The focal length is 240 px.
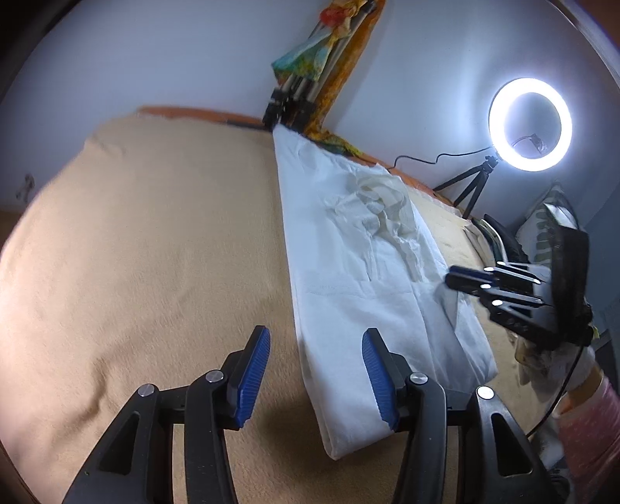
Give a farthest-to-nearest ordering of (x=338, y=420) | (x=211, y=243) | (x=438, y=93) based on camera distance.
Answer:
(x=438, y=93), (x=211, y=243), (x=338, y=420)

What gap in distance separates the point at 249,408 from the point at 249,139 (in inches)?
13.05

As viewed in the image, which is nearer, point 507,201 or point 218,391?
point 218,391

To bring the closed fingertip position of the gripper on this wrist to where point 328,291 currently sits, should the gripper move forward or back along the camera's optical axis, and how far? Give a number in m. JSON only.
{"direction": "forward", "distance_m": 0.055}

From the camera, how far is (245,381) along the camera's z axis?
0.07 m

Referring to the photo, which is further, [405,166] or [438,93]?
[405,166]

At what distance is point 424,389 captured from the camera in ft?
0.21

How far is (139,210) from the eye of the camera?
0.16 metres

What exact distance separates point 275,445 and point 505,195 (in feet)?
2.90

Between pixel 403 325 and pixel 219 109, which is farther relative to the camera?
pixel 219 109

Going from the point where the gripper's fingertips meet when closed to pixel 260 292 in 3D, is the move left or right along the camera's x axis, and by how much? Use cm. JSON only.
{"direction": "left", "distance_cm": 3.6}

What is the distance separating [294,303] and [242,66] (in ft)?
1.31

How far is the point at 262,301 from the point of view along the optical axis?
0.17 m

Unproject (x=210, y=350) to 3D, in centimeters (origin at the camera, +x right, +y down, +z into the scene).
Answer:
(-6.1, 5.3, 13.1)

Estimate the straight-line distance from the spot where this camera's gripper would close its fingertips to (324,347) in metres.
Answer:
0.03

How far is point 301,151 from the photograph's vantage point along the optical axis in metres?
0.31

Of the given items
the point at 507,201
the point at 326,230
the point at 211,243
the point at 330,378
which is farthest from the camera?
the point at 507,201

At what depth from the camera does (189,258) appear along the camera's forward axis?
0.532ft

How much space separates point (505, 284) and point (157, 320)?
35.3cm

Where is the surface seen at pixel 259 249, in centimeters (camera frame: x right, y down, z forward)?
(-4.2, -1.3, 19.5)

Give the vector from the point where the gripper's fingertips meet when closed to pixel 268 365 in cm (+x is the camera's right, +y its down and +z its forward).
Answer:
(-2.6, 3.0, 1.1)

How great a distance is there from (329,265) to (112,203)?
0.21 metres

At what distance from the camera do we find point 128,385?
93 millimetres

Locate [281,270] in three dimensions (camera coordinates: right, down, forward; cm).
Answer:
(-2.3, 0.5, 19.1)

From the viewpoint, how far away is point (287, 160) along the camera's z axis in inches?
11.11

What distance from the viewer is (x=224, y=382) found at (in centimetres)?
7.1

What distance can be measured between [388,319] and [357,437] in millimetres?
105
